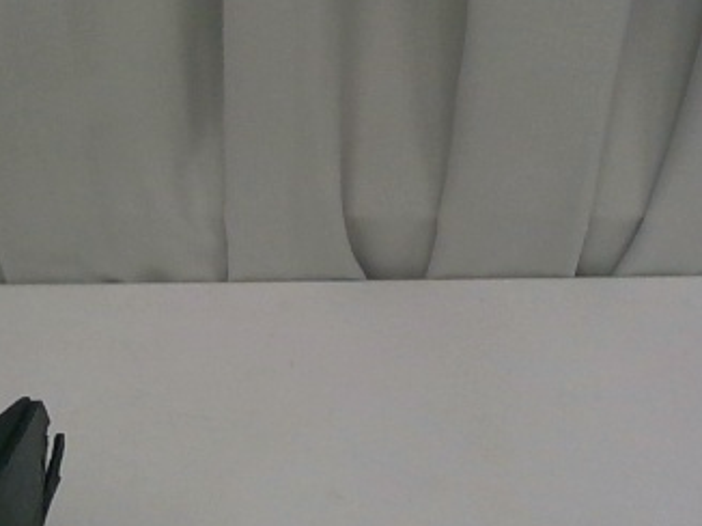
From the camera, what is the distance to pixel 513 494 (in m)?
0.416

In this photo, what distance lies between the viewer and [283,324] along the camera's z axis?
0.514 metres

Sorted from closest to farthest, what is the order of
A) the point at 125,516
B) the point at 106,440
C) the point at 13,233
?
the point at 125,516
the point at 106,440
the point at 13,233

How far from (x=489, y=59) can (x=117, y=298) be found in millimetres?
269

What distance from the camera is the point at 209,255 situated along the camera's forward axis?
52.1 cm

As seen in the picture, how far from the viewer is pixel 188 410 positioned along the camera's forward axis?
17.85 inches

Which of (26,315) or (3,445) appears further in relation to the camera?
(26,315)

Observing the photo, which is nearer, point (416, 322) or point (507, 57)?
point (507, 57)

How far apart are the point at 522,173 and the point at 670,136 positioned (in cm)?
8.4

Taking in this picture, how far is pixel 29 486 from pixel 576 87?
1.262 feet

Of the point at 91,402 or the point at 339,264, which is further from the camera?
the point at 339,264

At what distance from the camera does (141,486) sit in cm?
41.2

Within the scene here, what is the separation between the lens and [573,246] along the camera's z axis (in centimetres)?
51.9

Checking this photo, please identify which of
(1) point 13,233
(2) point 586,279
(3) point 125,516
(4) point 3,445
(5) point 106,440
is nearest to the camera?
(4) point 3,445

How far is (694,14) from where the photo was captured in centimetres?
43.6

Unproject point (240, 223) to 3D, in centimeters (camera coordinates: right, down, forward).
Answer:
(-6.4, -2.3, 49.2)

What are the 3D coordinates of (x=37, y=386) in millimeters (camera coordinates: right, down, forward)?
(-172, 68, 465)

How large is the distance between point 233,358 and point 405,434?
0.108 metres

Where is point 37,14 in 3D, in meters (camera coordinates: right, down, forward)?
(-0.150, -0.119, 0.395)

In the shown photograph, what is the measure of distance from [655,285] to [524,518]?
21.1 cm

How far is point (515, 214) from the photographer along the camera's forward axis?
495mm

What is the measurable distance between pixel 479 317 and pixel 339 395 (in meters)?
0.107

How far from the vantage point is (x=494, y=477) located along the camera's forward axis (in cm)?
42.5
